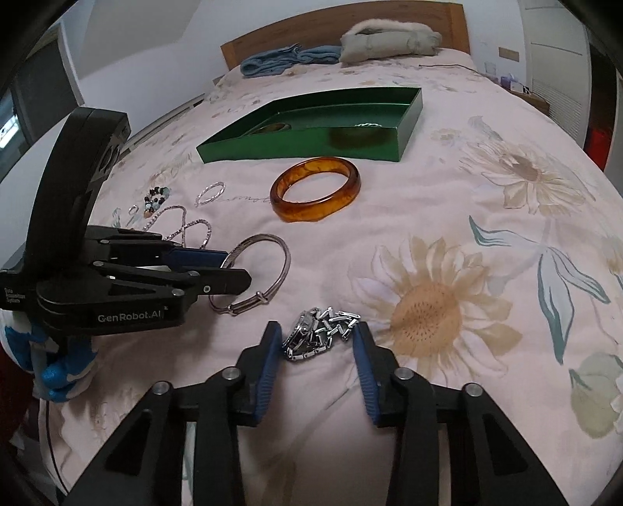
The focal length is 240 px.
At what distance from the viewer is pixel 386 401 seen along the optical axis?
65 millimetres

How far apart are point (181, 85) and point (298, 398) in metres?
2.536

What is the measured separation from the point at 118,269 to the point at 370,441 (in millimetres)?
146

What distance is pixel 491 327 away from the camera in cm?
8.7

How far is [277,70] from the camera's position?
1106mm

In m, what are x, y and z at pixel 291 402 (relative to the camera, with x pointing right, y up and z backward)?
(-0.012, -0.061, -0.095)

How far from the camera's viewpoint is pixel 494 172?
0.498 ft

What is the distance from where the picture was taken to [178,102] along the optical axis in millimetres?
1534

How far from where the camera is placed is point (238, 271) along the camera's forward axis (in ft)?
0.477

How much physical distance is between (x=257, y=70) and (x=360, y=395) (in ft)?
5.621

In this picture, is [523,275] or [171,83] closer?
[523,275]

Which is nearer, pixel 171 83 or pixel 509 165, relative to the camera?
pixel 509 165

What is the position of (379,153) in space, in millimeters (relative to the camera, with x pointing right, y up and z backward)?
(58, 103, -198)

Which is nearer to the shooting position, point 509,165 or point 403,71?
point 509,165

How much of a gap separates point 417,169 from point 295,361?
0.561ft

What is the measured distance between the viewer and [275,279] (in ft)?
0.473

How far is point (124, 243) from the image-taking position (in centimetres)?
13.0

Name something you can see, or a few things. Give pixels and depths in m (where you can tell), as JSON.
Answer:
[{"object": "floral pink cover", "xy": [448, 303], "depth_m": 0.102}, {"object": "silver watch", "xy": [317, 337], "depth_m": 0.110}, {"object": "pillow", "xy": [389, 40]}]
